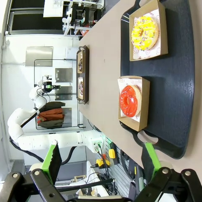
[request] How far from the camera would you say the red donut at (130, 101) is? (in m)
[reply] Around 0.438 m.
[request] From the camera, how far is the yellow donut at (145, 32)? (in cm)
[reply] Around 34.9 cm.
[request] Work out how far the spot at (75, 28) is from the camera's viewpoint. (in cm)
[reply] About 300.1 cm.
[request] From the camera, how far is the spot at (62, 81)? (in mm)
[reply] Looks like 4288 mm.
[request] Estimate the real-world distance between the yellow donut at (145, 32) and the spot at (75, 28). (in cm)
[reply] The distance is about 306.4 cm.
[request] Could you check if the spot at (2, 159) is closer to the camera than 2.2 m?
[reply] nope
